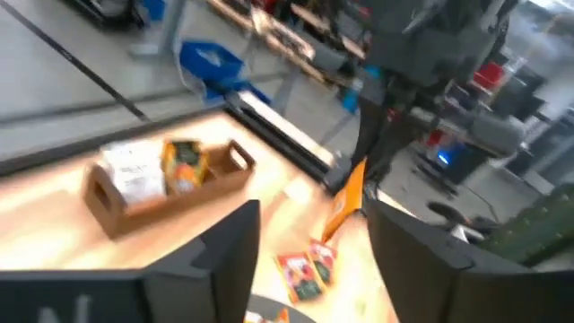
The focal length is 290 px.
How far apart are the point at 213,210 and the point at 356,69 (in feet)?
1.039

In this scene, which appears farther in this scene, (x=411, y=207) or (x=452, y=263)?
(x=411, y=207)

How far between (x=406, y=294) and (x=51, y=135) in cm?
187.7

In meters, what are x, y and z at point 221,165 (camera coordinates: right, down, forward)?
(-0.128, 0.003, 0.547)

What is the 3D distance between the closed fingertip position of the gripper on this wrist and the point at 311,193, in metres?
0.549

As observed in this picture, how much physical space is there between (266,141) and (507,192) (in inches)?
225.50

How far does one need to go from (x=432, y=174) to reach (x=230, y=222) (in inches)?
167.43

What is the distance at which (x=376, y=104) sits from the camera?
0.809 feet

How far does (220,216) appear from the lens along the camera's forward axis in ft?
1.530

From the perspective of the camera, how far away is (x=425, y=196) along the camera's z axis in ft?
11.035

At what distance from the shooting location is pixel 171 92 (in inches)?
93.83

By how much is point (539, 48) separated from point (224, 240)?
516.4cm

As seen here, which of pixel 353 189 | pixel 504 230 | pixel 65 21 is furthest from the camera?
pixel 65 21

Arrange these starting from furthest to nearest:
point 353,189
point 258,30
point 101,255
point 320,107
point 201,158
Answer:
1. point 320,107
2. point 258,30
3. point 201,158
4. point 101,255
5. point 353,189

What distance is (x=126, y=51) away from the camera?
8.267ft

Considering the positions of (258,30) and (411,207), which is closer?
(258,30)

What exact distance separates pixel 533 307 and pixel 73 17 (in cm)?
337.5

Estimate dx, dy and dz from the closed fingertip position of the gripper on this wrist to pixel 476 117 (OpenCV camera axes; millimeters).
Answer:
(132, -54, 109)

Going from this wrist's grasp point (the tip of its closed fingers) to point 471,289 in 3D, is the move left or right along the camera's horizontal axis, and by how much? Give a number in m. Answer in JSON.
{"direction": "right", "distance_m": 0.024}

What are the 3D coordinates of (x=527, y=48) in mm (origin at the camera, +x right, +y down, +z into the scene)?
(3144, -1531, 3788)

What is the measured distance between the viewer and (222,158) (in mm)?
543

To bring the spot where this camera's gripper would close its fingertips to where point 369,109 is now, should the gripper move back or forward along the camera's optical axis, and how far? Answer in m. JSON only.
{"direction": "forward", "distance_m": 0.144}

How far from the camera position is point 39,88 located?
1.682 metres

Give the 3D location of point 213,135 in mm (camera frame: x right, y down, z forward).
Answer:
(-165, -61, 629)

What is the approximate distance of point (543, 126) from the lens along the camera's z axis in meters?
3.718

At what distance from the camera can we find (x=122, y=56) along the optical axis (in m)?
2.420

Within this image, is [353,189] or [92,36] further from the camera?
[92,36]
